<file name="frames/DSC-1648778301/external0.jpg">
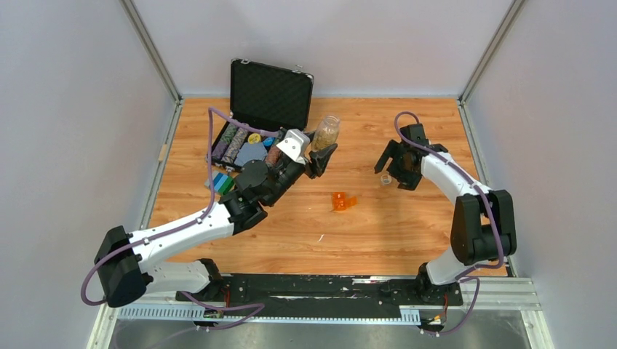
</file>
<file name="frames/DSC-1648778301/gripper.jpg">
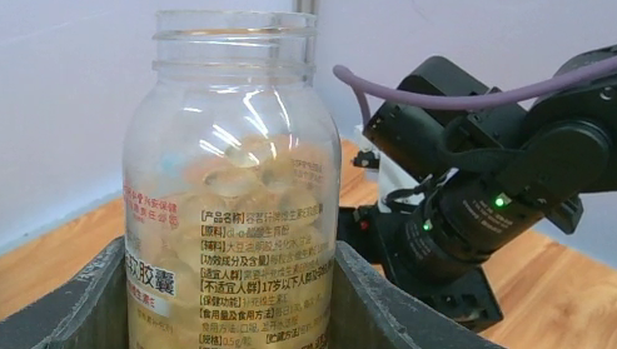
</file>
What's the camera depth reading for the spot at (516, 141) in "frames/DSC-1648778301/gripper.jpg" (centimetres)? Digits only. 32.8
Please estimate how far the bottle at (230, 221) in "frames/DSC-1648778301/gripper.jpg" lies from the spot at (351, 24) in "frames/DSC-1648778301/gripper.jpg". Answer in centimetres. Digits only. 77.8
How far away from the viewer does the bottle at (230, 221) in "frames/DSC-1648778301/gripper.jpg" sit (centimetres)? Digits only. 10.4
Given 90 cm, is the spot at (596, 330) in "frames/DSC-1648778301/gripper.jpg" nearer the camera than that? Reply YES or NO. YES
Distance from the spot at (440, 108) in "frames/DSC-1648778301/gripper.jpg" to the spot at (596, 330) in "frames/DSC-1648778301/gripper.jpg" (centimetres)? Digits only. 39.0
